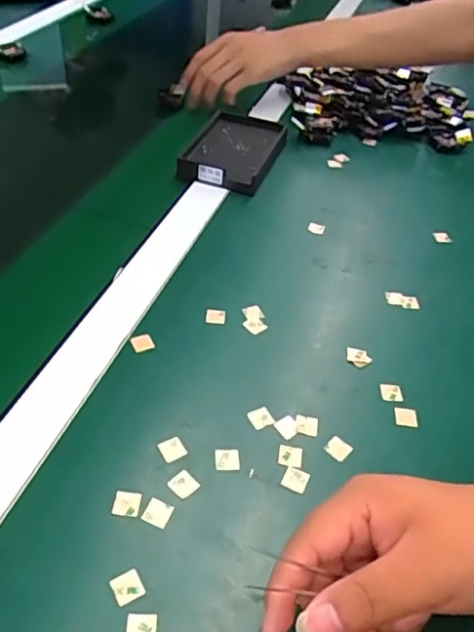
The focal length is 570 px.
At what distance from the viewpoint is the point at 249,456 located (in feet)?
1.25

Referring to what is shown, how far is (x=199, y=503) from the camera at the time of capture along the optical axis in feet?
1.17

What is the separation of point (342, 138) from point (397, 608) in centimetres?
60.0

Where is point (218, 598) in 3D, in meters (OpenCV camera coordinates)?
(-0.010, 0.156, 0.314)

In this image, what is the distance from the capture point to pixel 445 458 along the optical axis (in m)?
0.39

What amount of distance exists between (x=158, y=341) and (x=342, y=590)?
0.813 ft

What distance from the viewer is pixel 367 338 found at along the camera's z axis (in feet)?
1.54

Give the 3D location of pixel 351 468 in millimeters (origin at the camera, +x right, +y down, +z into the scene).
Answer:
(77, 103, 384)

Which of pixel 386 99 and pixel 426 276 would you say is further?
pixel 386 99

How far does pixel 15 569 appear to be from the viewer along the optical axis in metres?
0.31

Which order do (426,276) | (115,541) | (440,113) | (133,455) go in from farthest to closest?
(440,113) > (426,276) > (133,455) > (115,541)

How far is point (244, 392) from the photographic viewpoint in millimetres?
421

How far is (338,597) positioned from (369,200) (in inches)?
18.16

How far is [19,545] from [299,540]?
161 millimetres

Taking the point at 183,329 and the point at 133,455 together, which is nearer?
the point at 133,455

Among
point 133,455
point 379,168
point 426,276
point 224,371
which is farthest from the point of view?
point 379,168

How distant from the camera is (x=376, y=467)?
0.39m

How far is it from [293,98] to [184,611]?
0.69 metres

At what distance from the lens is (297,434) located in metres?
0.40

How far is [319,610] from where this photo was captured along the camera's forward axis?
0.828 feet

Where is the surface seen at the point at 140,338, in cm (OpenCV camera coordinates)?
(-7.6, 1.8, 45.0)

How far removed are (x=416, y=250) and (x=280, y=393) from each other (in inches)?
9.75

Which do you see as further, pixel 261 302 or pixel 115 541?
pixel 261 302
